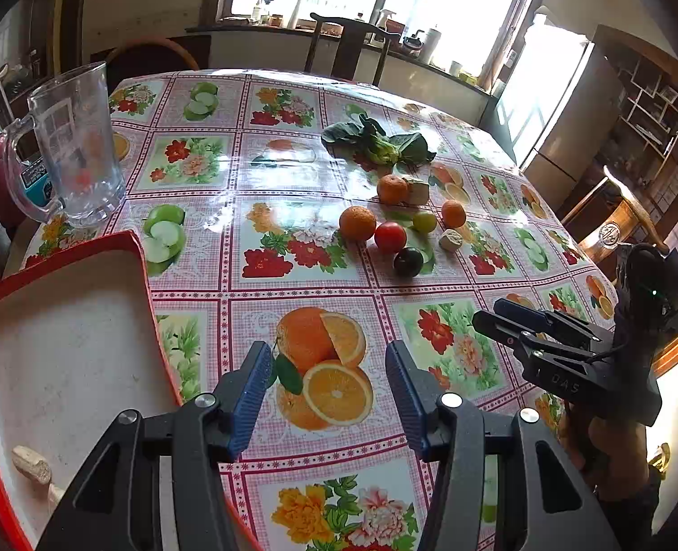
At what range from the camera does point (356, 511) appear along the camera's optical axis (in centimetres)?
12.7

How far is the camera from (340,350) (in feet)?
0.636

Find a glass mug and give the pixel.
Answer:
(75, 142)

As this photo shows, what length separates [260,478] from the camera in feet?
0.419

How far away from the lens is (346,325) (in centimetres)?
20.8

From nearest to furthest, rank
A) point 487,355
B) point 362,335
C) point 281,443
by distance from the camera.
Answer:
point 281,443
point 362,335
point 487,355

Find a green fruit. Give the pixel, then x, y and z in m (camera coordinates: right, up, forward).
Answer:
[425,221], at (0.095, 0.059, 0.290)

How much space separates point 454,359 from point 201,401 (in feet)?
0.673

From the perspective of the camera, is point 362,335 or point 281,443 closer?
point 281,443

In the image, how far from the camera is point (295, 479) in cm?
13.3

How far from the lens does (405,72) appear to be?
1.262 m

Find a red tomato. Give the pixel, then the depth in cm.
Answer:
[391, 237], 25.1 cm

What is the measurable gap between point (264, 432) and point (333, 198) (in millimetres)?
235

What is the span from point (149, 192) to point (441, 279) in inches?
12.62

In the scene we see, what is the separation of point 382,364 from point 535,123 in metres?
1.671

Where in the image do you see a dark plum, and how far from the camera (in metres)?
(408, 262), 0.242 metres

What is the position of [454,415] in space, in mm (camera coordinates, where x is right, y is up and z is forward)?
(34, -41, 68)

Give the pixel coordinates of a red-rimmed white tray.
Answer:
(63, 340)

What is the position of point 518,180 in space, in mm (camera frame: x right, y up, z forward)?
(391, 205, 482)

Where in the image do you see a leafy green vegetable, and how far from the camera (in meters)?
[379,142], 0.344 meters

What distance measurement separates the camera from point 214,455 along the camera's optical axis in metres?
0.059

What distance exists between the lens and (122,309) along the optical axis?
0.512 feet

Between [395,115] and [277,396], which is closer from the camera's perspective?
[277,396]
